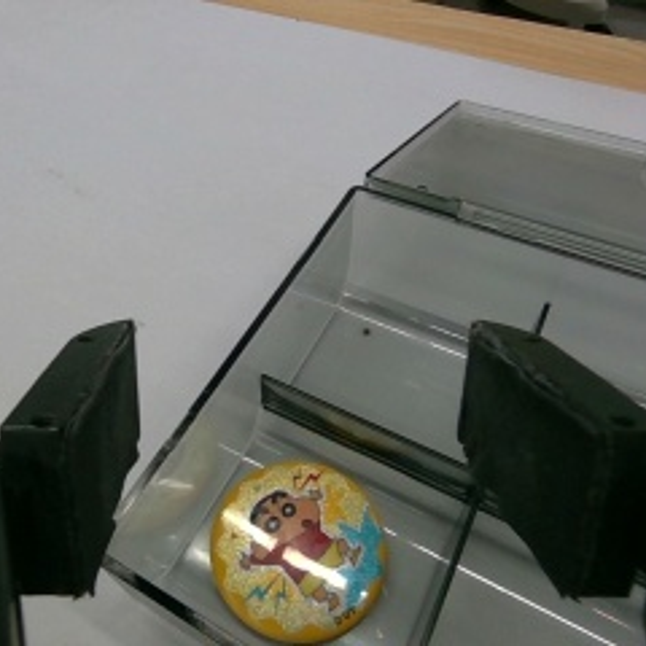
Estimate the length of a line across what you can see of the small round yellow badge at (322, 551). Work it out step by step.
True span ≈ 4.2 cm
Edges: (211, 551), (386, 551)
Span in the image = 386 - 211 = 175 px
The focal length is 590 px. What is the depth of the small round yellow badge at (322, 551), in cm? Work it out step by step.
Depth = focal length × true span / span in the image = 590 × 4.2 / 175 = 14.2 cm
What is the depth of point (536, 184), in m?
0.22
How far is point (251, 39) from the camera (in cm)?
32.2
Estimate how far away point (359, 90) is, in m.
0.28
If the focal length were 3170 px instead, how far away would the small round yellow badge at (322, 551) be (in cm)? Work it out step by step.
Depth = focal length × true span / span in the image = 3170 × 4.2 / 175 = 76.1 cm
